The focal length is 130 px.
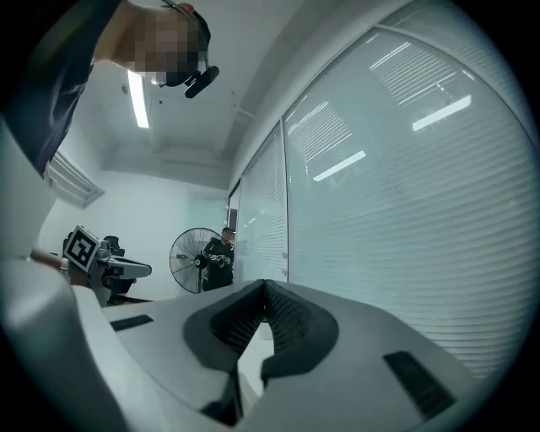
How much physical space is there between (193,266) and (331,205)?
157.4cm

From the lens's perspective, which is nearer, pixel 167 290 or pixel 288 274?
pixel 288 274

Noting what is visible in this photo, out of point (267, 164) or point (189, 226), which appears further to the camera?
point (189, 226)

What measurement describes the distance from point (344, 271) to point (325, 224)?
212mm

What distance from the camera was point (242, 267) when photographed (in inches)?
53.87

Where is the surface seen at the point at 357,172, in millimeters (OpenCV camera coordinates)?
(347, -171, 429)

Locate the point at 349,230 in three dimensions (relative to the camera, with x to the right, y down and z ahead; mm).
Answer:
(305, 56, 433)

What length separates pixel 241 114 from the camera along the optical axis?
1733mm

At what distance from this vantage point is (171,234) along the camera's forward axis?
2092 millimetres

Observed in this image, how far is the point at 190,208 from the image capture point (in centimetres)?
233.9

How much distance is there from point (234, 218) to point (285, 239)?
2099 mm

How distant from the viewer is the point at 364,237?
1.239 ft

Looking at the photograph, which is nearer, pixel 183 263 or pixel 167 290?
pixel 183 263

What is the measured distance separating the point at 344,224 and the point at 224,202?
257.3 cm

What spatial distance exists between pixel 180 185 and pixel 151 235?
118.7cm

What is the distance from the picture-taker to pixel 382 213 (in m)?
0.335

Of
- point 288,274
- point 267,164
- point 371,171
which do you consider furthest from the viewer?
point 267,164

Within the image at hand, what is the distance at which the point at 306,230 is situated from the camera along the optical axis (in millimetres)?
631

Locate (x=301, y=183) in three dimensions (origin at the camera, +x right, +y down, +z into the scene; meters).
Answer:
(0.190, -0.190, 0.720)

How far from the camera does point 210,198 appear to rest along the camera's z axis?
256.0 cm

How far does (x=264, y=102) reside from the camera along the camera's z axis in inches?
63.13

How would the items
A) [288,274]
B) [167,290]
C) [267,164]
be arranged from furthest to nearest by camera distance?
[167,290], [267,164], [288,274]

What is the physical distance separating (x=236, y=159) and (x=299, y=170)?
2.189 metres
